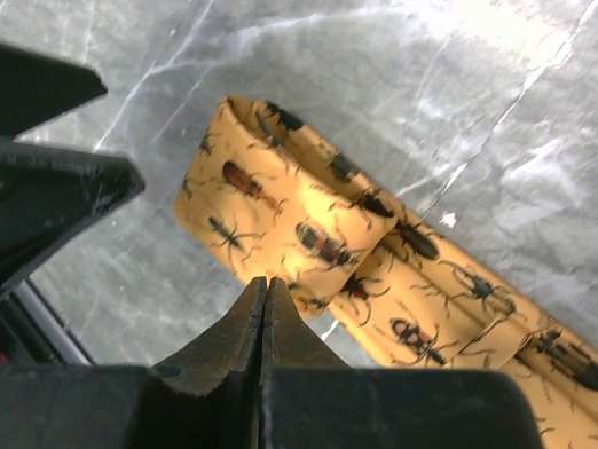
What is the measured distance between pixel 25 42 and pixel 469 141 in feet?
0.967

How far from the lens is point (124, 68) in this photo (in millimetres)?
253

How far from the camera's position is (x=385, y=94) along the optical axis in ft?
0.589

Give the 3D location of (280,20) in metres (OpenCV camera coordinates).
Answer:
(-0.008, -0.089, 0.197)

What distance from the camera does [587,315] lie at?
15.8 centimetres

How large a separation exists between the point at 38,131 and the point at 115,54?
102mm

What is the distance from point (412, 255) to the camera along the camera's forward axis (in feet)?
0.598

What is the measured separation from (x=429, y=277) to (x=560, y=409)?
6.4cm

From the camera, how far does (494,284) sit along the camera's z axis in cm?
16.8

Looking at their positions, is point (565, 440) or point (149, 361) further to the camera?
point (149, 361)

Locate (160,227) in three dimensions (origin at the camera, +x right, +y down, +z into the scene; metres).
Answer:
(-0.082, 0.002, 0.264)

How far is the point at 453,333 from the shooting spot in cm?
17.3

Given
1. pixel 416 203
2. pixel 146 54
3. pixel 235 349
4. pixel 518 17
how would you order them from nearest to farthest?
pixel 235 349
pixel 518 17
pixel 416 203
pixel 146 54

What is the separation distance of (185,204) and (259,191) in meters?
0.040

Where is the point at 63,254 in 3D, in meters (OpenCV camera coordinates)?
(-0.175, 0.023, 0.326)

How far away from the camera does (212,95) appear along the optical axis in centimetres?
22.4

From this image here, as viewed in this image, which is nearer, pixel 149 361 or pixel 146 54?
pixel 146 54

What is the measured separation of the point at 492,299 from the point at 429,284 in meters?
0.023

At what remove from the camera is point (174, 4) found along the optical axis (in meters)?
0.225

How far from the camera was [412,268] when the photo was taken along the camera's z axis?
18.3 cm

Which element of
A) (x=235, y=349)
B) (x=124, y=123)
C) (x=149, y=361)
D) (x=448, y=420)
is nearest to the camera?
(x=448, y=420)

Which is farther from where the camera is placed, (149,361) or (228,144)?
(149,361)
